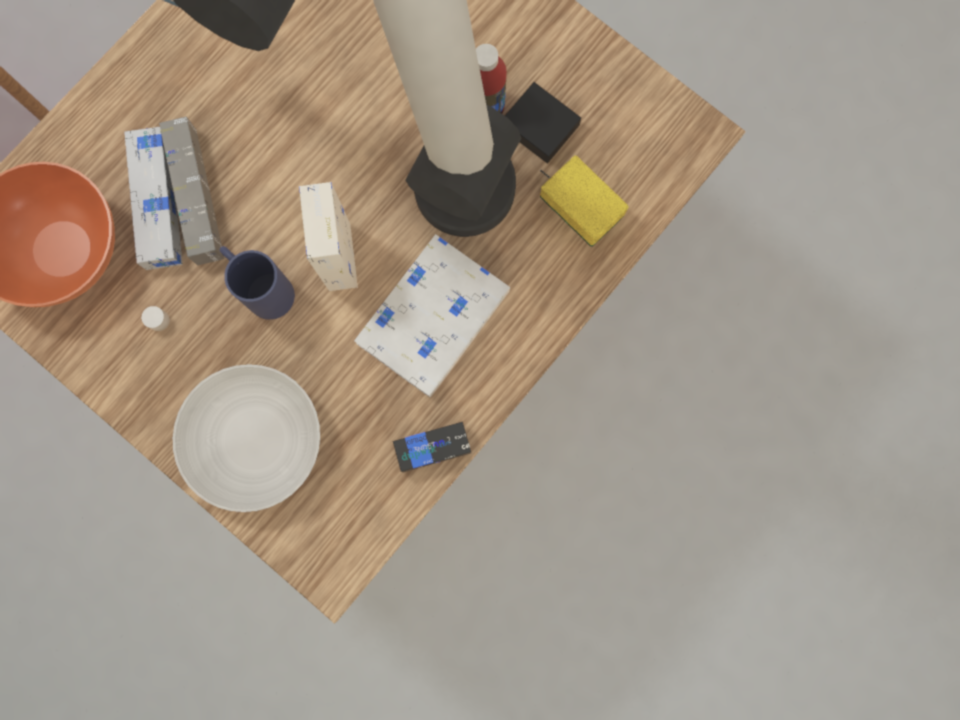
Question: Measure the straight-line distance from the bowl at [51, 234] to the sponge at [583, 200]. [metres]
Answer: 0.72 m.

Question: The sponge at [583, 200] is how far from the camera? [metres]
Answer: 1.26 m.

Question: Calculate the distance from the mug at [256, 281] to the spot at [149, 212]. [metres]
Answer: 0.17 m.

